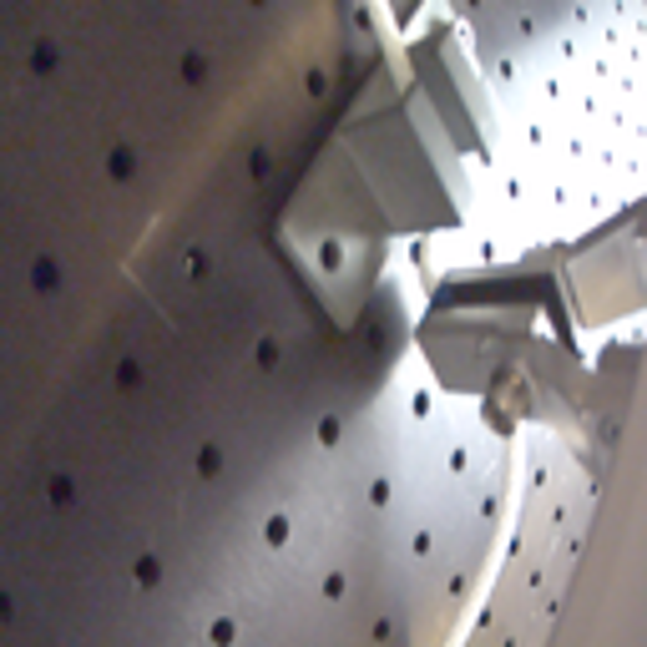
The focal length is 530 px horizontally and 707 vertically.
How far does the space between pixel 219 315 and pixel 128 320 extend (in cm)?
2.2

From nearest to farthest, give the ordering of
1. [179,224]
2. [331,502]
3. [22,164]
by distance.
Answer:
[22,164] < [179,224] < [331,502]

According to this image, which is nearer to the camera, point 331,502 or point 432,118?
point 432,118

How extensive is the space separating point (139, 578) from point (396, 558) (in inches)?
3.15

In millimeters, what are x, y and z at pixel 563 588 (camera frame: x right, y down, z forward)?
(113, 94, 227)

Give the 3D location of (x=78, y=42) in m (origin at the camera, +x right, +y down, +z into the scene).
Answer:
(-0.054, -0.046, 0.100)

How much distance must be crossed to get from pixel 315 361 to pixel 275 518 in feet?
0.111

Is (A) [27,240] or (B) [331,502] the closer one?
(A) [27,240]

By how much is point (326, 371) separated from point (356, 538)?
0.128 feet

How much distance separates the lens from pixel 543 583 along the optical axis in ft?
0.706

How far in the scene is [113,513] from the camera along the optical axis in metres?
0.109

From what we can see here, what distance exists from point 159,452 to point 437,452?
0.091m

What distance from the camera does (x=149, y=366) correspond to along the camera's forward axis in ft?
0.373

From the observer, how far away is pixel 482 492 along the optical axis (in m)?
0.184

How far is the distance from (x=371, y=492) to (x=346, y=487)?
0.063 ft

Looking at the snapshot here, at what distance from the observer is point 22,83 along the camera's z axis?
0.094 m

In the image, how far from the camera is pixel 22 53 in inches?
3.68

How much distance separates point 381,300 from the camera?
0.152 metres

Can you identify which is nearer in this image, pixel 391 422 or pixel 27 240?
pixel 27 240

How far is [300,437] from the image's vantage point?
0.138 meters

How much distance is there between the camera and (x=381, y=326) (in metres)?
0.154

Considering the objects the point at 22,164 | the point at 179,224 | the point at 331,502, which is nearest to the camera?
the point at 22,164

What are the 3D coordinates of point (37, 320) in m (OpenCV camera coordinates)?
(-0.060, -0.001, 0.099)
